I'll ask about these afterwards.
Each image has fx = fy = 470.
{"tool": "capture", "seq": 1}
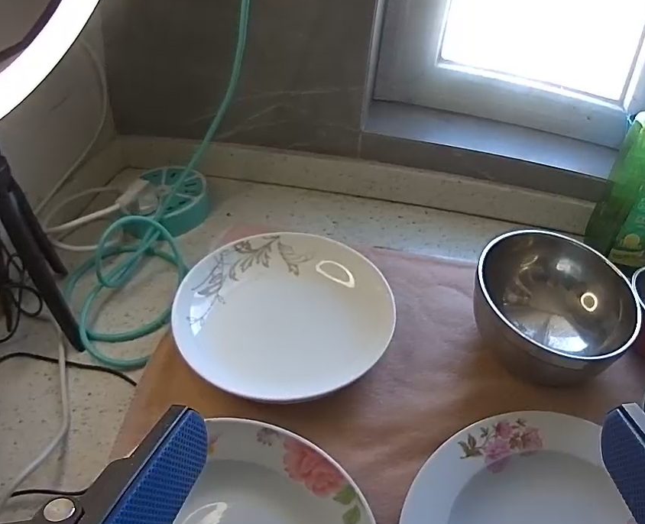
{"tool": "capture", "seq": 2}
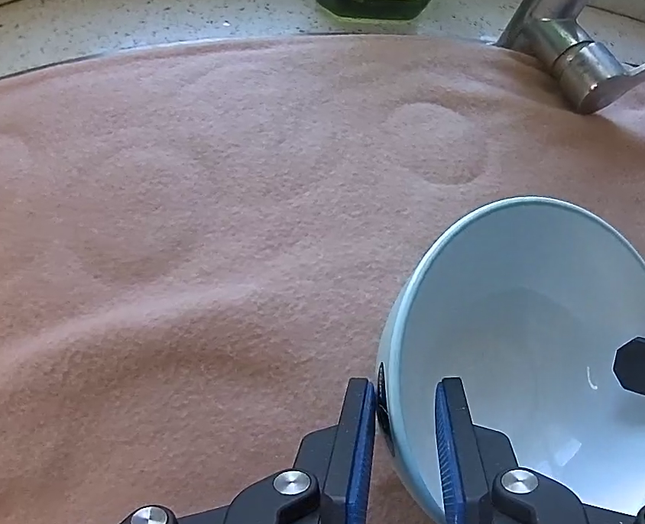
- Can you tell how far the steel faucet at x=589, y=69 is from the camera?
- I'd say 8.7 in.
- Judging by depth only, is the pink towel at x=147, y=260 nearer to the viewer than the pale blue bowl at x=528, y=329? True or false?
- False.
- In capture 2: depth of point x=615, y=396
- Roughly 5.3 in from the viewpoint.
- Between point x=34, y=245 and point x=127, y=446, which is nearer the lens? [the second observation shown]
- The nearer one is point x=127, y=446.
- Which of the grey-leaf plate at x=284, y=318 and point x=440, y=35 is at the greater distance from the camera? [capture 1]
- The farther one is point x=440, y=35.
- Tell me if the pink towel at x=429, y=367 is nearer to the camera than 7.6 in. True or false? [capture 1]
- False.
